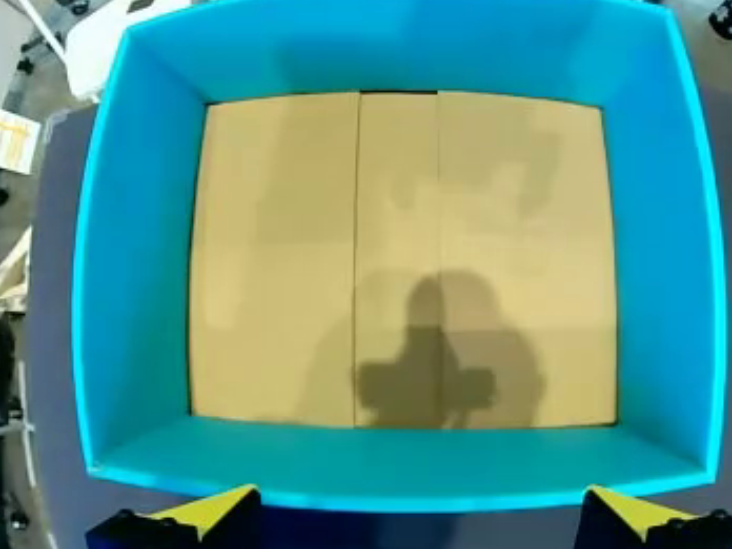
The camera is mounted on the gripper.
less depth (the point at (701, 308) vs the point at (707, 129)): The point at (701, 308)
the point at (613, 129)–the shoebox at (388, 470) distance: 31 cm
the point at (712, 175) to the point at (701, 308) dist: 8 cm
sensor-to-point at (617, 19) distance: 22 cm
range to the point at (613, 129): 32 cm
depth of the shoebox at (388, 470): 23 cm
